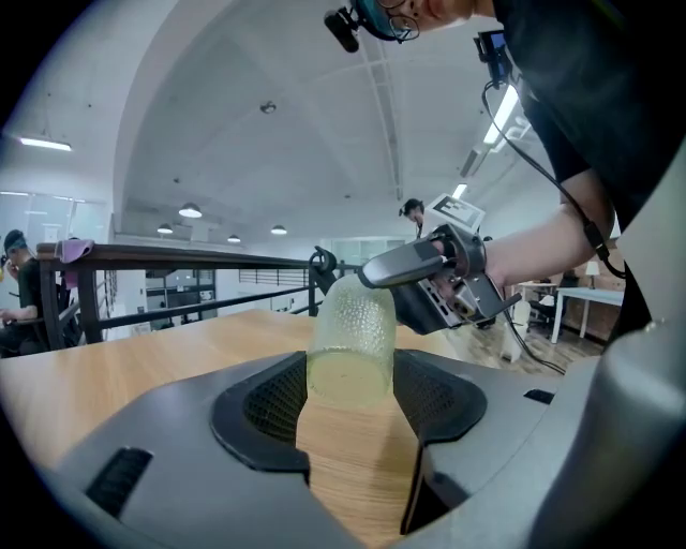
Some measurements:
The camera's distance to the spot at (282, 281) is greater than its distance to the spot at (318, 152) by 2.59 m.
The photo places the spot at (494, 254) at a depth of 0.14 m.
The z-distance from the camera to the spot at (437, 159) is 2.97 m.
